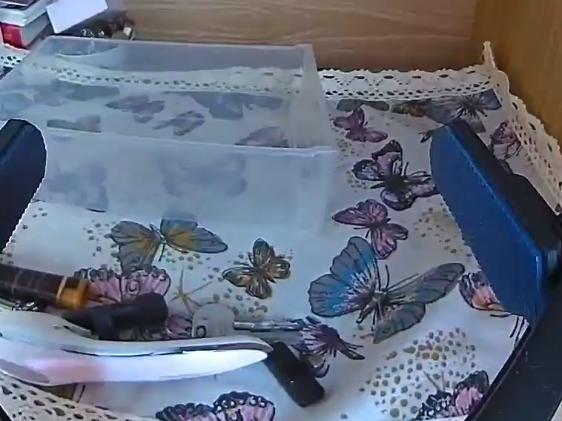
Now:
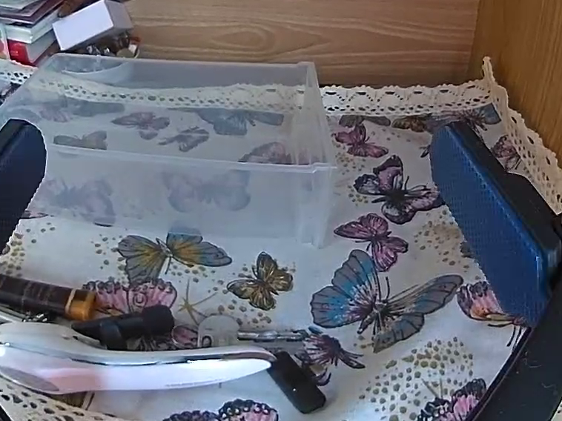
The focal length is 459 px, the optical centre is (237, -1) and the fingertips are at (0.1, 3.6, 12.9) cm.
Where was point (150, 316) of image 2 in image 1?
[144, 304]
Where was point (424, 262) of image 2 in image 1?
[424, 249]
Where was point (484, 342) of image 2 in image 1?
[486, 333]
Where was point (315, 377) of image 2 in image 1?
[313, 368]
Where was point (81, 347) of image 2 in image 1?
[73, 337]
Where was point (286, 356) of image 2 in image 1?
[283, 347]
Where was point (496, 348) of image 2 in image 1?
[498, 340]
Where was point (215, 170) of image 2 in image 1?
[211, 154]
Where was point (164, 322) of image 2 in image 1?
[158, 310]
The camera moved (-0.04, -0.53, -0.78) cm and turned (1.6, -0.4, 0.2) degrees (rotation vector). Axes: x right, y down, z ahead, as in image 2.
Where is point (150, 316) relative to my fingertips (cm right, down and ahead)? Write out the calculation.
Match in image 1: (144, 304)
Lens distortion: too large to triangulate
Depth by eye ≈ 21.4 cm
Right of the camera ≈ -5.0 cm
Down from the camera ≈ 18.2 cm
Offset = (right, down, depth) - fingertips = (-5.0, 18.2, 21.4) - (0.1, 3.6, 12.9) = (-5.1, 14.6, 8.5) cm
Is that point where the fingertips would close? no
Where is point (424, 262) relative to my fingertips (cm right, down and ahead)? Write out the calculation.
Match in image 1: (424, 249)
Lens distortion: too large to triangulate
Depth by eye ≈ 26.0 cm
Right of the camera ≈ 12.9 cm
Down from the camera ≈ 18.2 cm
Offset = (right, down, depth) - fingertips = (12.9, 18.2, 26.0) - (0.1, 3.6, 12.9) = (12.8, 14.6, 13.1) cm
Is that point where the fingertips would close? no
